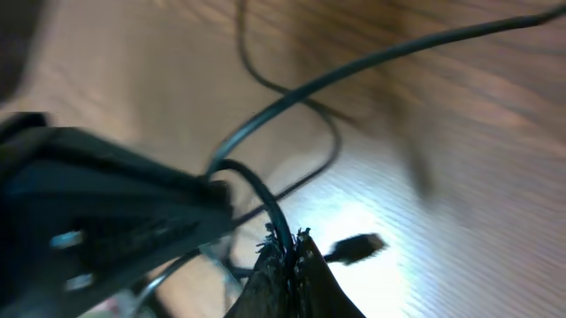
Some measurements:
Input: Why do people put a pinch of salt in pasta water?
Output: It seasons the pasta as it cooks, so it tastes less bland.
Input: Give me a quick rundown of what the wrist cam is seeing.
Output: Close-up of dark cables looping over a brownish surface with a bright glare patch. A black gripper finger comes in from the left, and more dark gripper parts show at the bottom edge. Much of the view is blurry, especially the background.
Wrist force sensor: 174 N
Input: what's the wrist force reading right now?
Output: The wrist force sensor reads 174 N.
Input: For this image, determine the depth of pixel (x=413, y=253). Report lengths in inches.
Output: 8.6
Input: Which one is more distant from the lens: the small black plug at pixel (x=358, y=250) or pixel (x=554, y=168)?
Output: small black plug at pixel (x=358, y=250)
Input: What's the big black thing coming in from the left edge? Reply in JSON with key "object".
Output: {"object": "black gripper finger"}
Input: What is the distance between the camera and pixel (x=541, y=164), in inches?
Output: 6.9
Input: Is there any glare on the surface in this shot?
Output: Yes, there's a bright patch of reflected light on it.
Input: Tell me the distance between the camera and pixel (x=408, y=69). Report lengths in inches.
Output: 8.5
